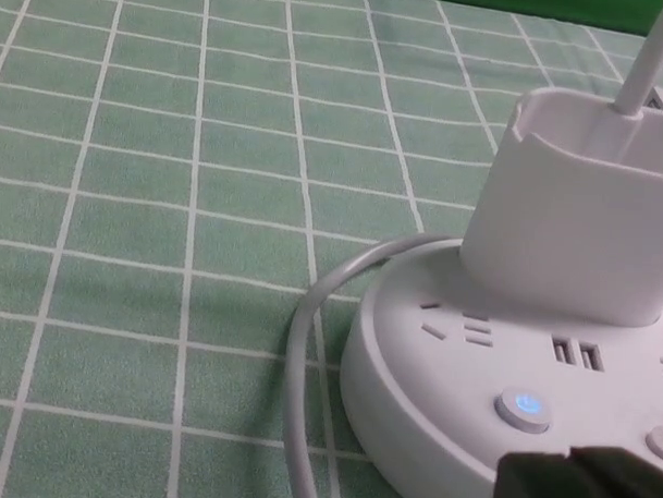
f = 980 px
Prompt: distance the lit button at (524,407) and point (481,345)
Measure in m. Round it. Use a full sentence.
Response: The lit button at (524,407) and point (481,345) sit about 0.03 m from each other.

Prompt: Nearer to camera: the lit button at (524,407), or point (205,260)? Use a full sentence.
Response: Between the lit button at (524,407) and point (205,260), the one that comes first in depth is the lit button at (524,407).

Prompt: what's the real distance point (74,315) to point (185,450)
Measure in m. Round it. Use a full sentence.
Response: Between point (74,315) and point (185,450), the distance is 0.07 m.

